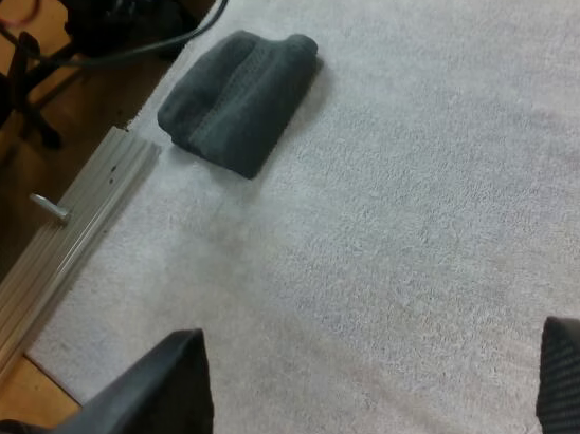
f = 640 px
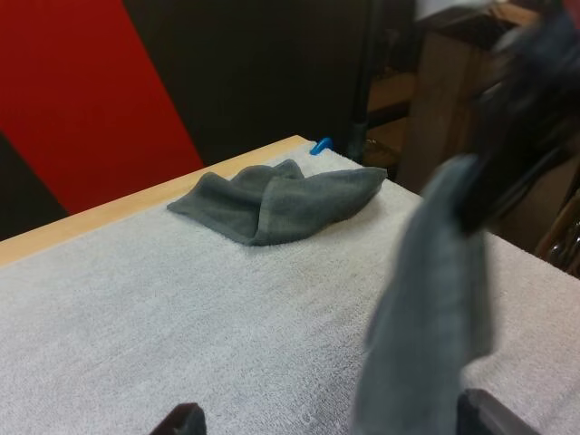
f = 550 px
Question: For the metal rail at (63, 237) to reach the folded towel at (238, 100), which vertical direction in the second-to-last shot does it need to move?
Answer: up

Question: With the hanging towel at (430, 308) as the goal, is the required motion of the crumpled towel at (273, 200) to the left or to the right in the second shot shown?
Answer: right

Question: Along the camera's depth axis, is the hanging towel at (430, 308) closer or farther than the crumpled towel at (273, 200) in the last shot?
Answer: closer

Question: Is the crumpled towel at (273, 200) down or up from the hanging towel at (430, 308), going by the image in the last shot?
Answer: up

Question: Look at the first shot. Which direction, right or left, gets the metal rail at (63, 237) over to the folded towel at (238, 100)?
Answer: right

